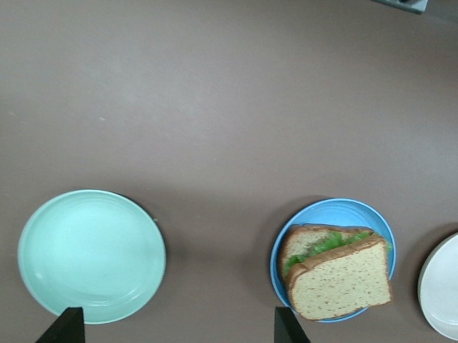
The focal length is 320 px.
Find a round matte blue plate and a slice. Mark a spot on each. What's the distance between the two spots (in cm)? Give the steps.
Round matte blue plate: pixel (92, 248), depth ≈ 47.0 cm
Slice: pixel (340, 281), depth ≈ 44.8 cm
Gap across the image ≈ 35.6 cm
Depth gap = 47.0 - 44.8 = 2.2 cm
Total distance = sqrt(gap across the image^2 + depth gap^2) = sqrt(35.6^2 + 2.2^2) = 35.7 cm
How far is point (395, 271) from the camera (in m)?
0.527
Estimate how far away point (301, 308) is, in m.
0.459
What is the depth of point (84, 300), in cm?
48.1
